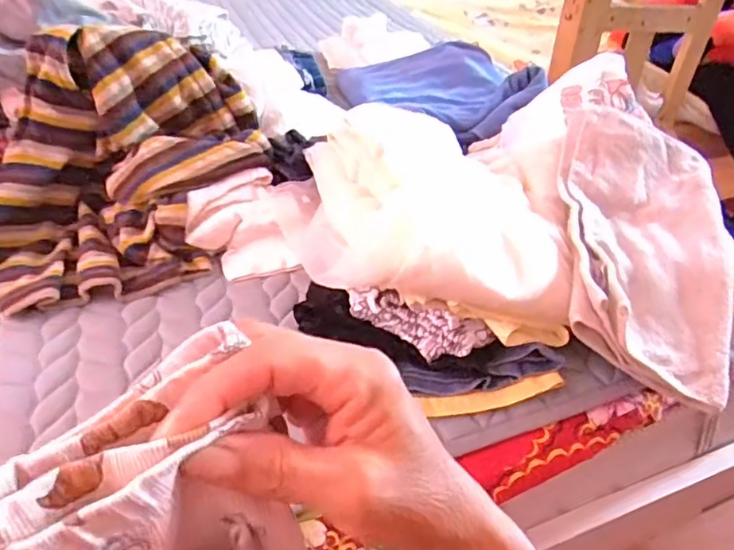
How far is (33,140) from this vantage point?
57.5 cm

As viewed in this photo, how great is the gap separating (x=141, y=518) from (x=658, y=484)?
671mm

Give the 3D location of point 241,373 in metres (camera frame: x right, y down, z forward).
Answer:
(-0.042, 0.033, 0.192)

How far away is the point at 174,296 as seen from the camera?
545 mm

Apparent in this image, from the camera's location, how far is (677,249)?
1.698 feet

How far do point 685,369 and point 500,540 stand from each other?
1.012 ft

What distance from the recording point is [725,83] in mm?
1148

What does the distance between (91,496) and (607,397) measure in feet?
1.376

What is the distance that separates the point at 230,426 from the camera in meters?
0.194

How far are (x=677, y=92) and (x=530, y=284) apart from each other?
97.3 cm

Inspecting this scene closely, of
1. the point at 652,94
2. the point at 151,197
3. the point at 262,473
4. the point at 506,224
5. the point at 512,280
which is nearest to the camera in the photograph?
the point at 262,473

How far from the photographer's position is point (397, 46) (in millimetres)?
1042

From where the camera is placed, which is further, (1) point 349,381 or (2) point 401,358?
(2) point 401,358

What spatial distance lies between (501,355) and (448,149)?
0.262m

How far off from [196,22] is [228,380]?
2.073 feet

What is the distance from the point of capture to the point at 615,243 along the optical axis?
53.5 cm

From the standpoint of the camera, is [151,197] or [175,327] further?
[151,197]

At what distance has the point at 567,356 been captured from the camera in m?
0.477

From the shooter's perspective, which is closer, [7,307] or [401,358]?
[401,358]

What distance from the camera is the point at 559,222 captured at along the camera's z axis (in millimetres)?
544

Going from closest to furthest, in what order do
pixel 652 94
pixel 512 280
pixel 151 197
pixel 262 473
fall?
pixel 262 473 < pixel 512 280 < pixel 151 197 < pixel 652 94

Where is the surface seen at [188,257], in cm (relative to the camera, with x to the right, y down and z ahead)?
(-17.5, -1.7, 56.9)

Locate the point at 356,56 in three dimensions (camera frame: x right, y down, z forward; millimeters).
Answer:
(-17, -384, 987)
